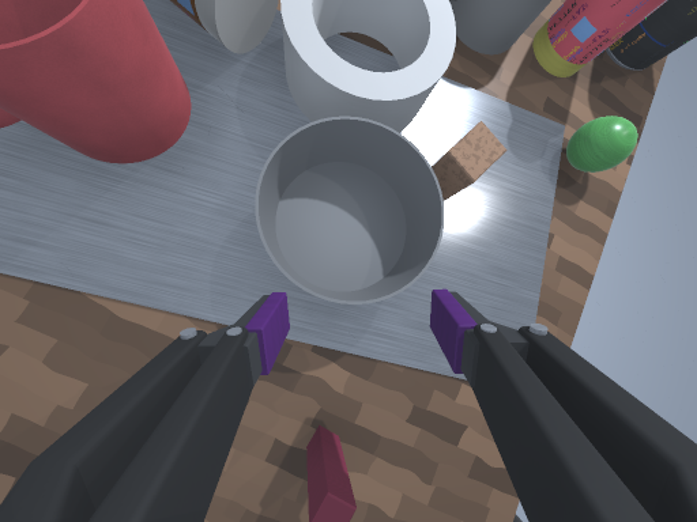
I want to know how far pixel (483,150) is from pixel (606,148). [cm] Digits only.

12.9

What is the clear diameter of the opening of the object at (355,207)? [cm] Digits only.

10.6

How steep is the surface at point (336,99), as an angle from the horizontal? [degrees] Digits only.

90

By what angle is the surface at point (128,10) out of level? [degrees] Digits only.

89

